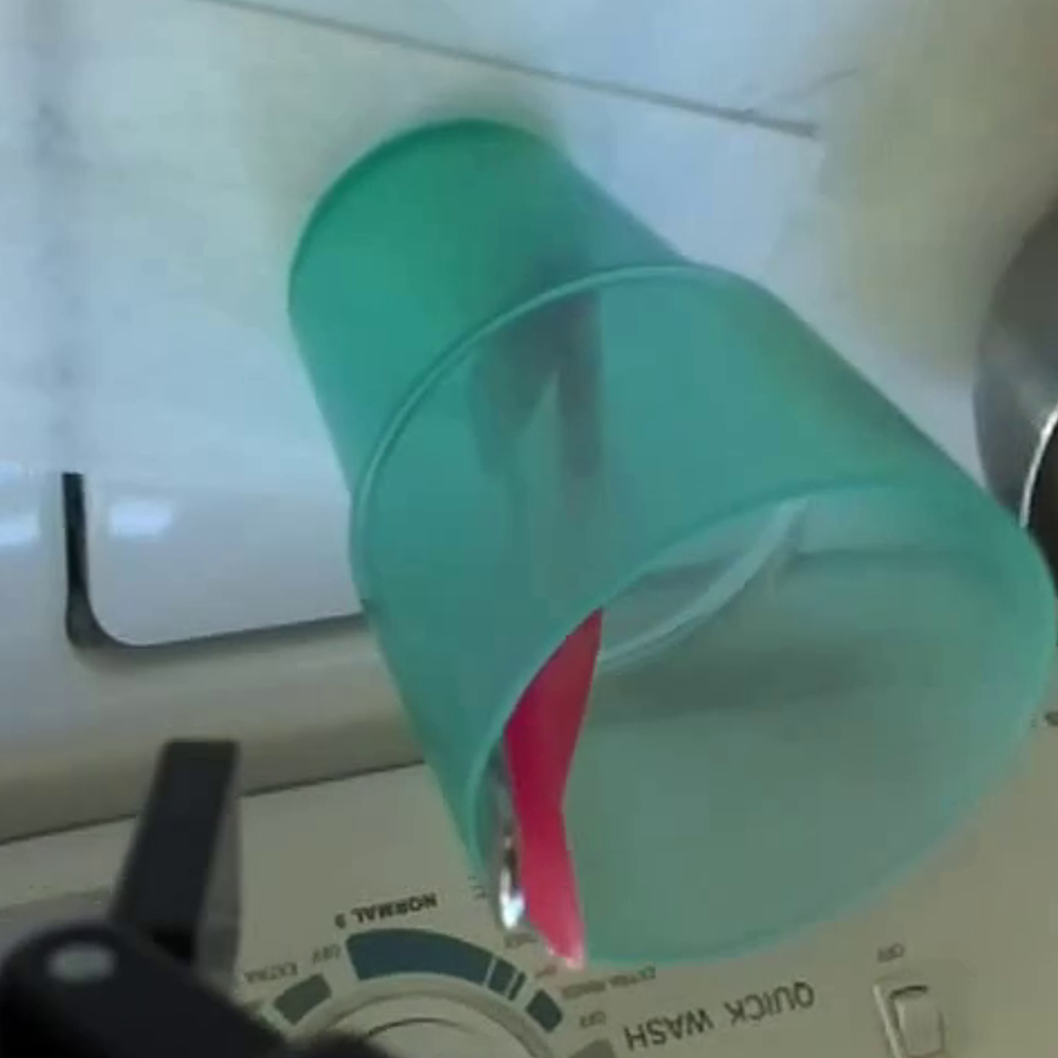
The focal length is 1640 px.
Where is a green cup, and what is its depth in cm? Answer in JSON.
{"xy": [710, 417], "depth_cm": 21.2}
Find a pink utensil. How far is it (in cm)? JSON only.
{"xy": [558, 775], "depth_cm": 21.7}
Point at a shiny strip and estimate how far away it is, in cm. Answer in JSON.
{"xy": [508, 866], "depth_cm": 20.6}
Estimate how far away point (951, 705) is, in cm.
24.1
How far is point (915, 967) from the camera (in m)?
0.384
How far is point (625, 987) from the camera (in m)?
0.365
